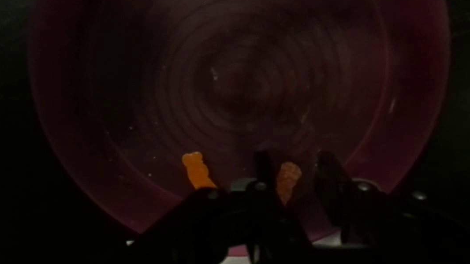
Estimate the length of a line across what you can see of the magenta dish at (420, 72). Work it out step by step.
True size: about 20.2 cm
Edges: (36, 110), (440, 110)
Apparent size = 440 - 36 = 404 px
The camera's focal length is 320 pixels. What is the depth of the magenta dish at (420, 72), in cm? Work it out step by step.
Depth = focal length * true size / apparent size = 320 * 20.2 / 404 = 16.0 cm
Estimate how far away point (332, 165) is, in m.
0.150
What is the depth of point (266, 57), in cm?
15.9
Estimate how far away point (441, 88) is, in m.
0.162
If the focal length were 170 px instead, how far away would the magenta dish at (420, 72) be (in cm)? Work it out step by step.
Depth = focal length * true size / apparent size = 170 * 20.2 / 404 = 8.5 cm
